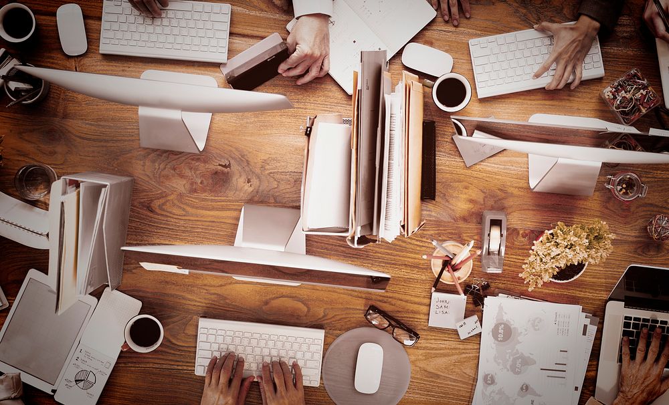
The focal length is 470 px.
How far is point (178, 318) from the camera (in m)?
1.078
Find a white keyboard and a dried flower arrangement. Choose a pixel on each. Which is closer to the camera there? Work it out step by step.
White keyboard: pixel (521, 61), depth ≈ 105.0 cm
Dried flower arrangement: pixel (566, 250), depth ≈ 94.9 cm
Comparison: 94.9 < 105.0
Closer: dried flower arrangement
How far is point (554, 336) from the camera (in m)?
1.058
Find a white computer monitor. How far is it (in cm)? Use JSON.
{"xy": [166, 102], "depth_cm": 84.6}
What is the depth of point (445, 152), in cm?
106.8
